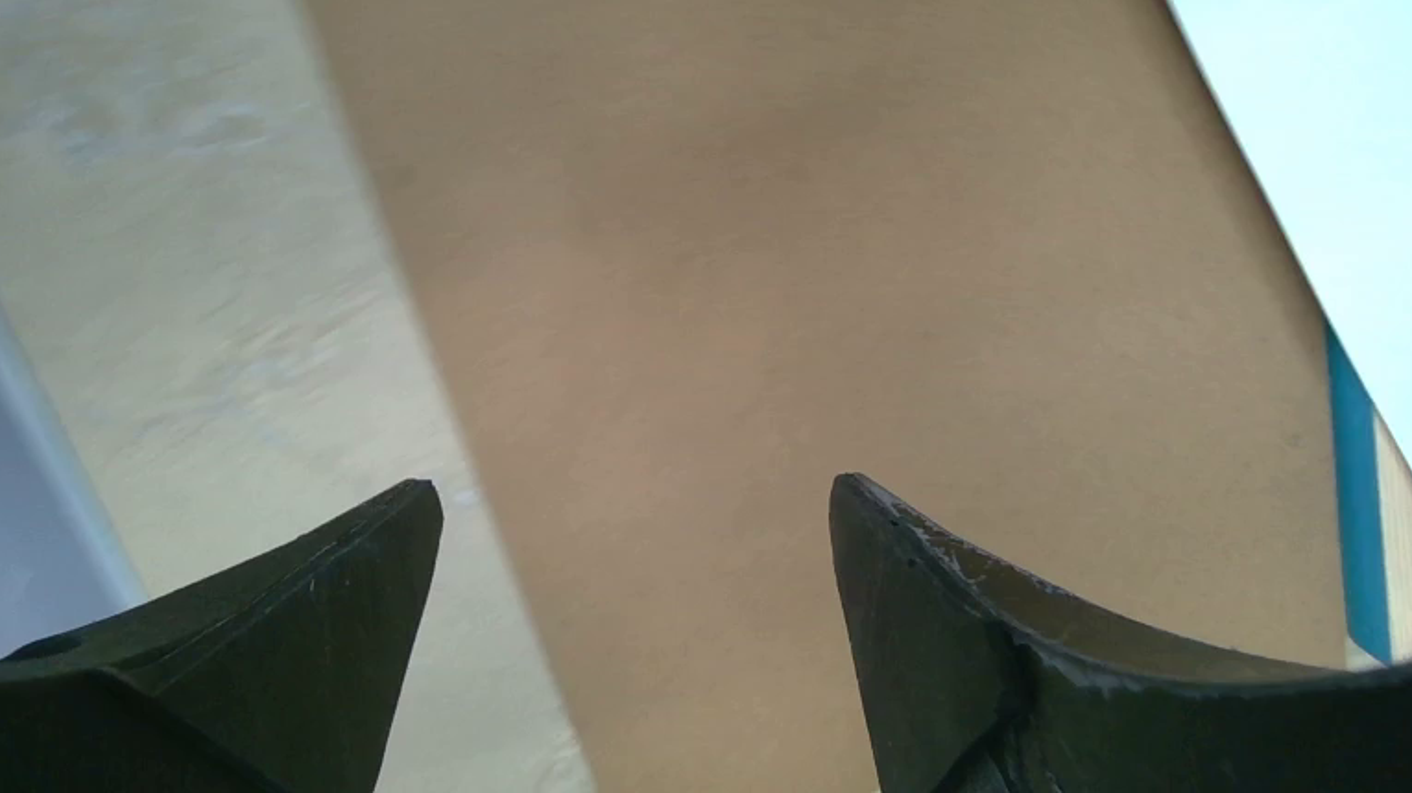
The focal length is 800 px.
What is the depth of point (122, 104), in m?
0.26
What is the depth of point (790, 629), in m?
0.31
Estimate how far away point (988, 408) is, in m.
0.28
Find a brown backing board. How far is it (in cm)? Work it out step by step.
Position in the image: (829, 220)
Edge pixels: (458, 413), (1226, 133)
Size in pixels = sqrt((1226 - 458)^2 + (413 - 133)^2) = 817 px
Physical size: about 27.9 cm
Distance = focal length * physical size / size in pixels = 800 * 27.9 / 817 = 27.3 cm
